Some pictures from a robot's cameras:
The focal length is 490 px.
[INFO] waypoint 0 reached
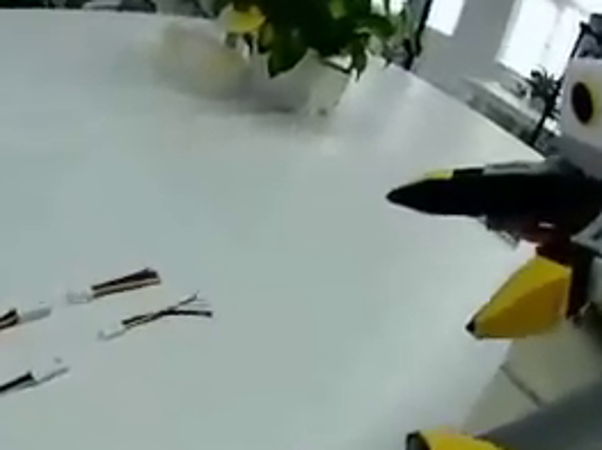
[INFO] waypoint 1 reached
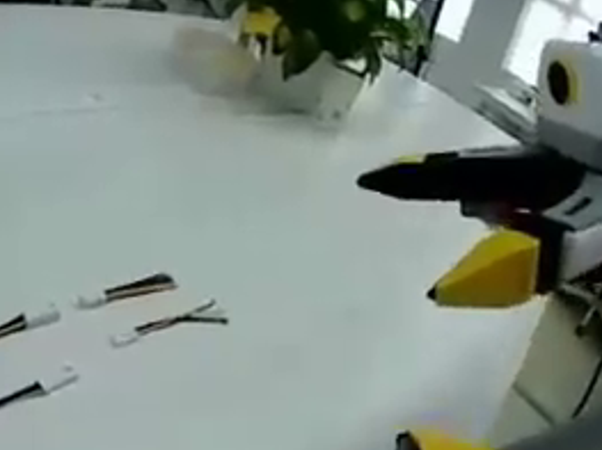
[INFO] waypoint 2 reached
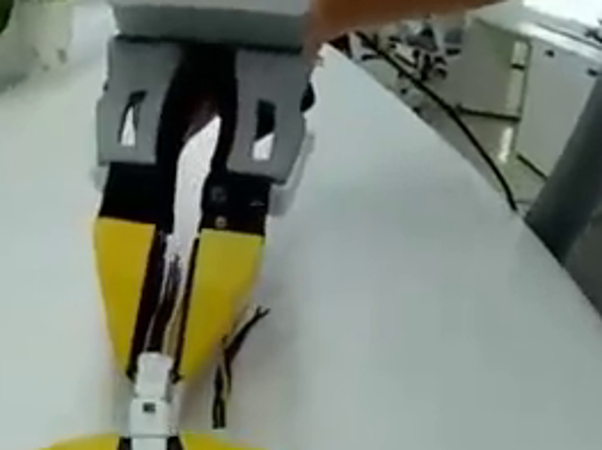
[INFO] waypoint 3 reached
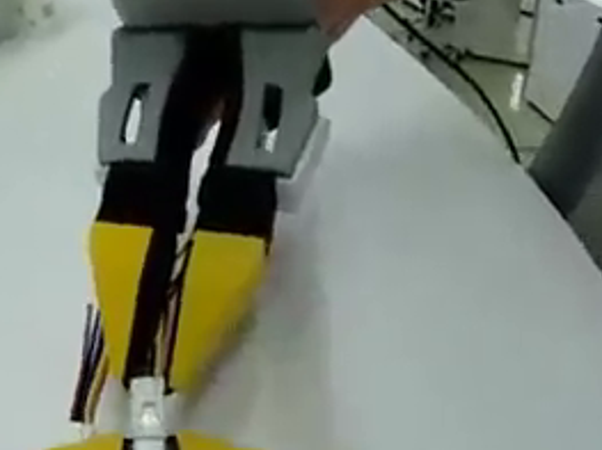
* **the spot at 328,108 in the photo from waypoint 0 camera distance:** 83.5 cm.
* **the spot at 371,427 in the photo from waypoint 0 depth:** 34.4 cm.
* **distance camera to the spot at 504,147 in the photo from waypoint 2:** 310.9 cm.
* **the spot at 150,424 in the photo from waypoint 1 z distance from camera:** 26.1 cm.
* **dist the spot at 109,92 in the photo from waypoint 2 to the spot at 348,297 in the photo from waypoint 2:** 15.6 cm.
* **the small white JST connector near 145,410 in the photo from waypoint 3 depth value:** 12.3 cm.
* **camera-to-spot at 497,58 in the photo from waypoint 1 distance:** 480.7 cm.
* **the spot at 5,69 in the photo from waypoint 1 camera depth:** 58.3 cm.
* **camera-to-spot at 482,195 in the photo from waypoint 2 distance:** 38.4 cm.
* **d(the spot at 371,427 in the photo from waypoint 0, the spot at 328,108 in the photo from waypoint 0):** 60.5 cm.
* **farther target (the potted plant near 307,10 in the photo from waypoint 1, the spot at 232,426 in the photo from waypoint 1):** The potted plant near 307,10 in the photo from waypoint 1.
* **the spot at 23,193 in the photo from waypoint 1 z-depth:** 37.9 cm.
